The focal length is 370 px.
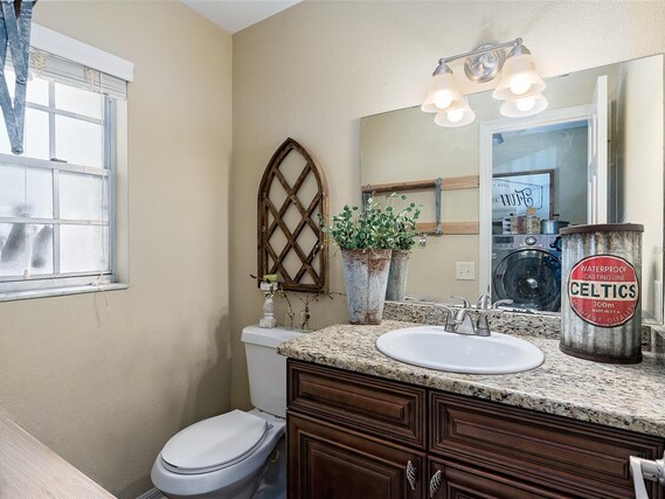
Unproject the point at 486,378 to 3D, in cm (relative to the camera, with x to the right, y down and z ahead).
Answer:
(41, 34, 101)

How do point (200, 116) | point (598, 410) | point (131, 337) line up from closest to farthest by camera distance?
point (598, 410), point (131, 337), point (200, 116)

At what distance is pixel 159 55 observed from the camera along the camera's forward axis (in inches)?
72.1

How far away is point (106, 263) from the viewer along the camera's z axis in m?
1.72

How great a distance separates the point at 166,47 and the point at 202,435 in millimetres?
1852

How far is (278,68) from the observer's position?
2.05 meters

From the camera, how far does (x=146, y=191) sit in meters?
1.79

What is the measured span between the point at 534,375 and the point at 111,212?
5.95 feet

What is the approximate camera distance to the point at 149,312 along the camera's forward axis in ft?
5.93

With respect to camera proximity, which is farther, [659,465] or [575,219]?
[575,219]

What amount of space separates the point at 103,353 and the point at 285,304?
886 millimetres

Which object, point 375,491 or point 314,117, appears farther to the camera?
point 314,117

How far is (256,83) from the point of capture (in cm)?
213

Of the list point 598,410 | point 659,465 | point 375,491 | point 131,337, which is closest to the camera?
point 659,465

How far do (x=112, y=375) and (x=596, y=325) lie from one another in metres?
1.88

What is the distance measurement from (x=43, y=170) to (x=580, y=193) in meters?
2.07

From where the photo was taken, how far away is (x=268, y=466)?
1655mm

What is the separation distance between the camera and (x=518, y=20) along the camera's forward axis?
4.73ft

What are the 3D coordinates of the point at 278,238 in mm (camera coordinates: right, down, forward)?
(-301, -59, 2073)

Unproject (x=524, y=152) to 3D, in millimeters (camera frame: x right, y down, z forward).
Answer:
(719, -365, 1433)

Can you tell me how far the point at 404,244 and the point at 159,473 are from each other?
1.31 m

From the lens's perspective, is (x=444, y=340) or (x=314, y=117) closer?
(x=444, y=340)

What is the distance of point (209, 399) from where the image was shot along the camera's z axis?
209cm
